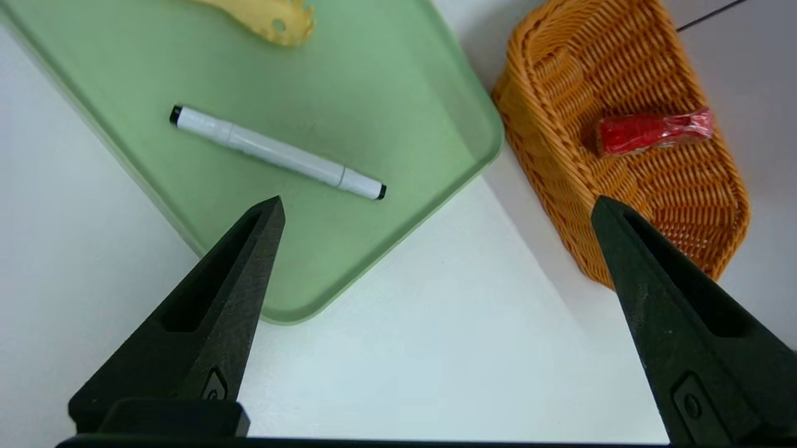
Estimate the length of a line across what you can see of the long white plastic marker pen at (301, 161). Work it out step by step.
Physical span ≈ 15.2 cm
Edges: (172, 113), (385, 193)
Apparent span = √((385 − 172)² + (193 − 113)²) = 228 px
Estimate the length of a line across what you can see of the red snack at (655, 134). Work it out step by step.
Physical span ≈ 2.9 cm
Edges: (654, 115), (657, 146)
Apparent span = √((657 − 654)² + (146 − 115)²) = 31 px
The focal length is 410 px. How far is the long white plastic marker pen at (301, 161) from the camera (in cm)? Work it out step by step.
Depth = focal length × physical span / apparent span = 410 × 15.2 / 228 = 27.3 cm
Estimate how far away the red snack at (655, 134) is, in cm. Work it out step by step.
Depth = focal length × physical span / apparent span = 410 × 2.9 / 31 = 38.4 cm
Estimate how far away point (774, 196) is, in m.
0.40
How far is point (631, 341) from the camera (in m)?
0.45
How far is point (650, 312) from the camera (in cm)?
8.7
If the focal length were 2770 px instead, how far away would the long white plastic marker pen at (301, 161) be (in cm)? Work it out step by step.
Depth = focal length × physical span / apparent span = 2770 × 15.2 / 228 = 184.7 cm
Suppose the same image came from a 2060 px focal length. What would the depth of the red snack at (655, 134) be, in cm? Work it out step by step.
Depth = focal length × physical span / apparent span = 2060 × 2.9 / 31 = 192.7 cm
